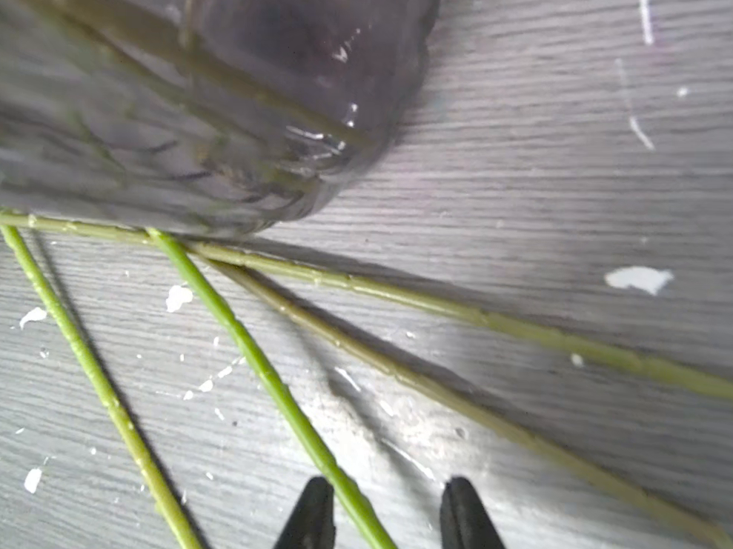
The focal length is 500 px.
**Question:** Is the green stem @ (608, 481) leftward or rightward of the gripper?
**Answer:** right

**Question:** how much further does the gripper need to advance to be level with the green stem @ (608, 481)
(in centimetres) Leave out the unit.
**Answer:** 1.3

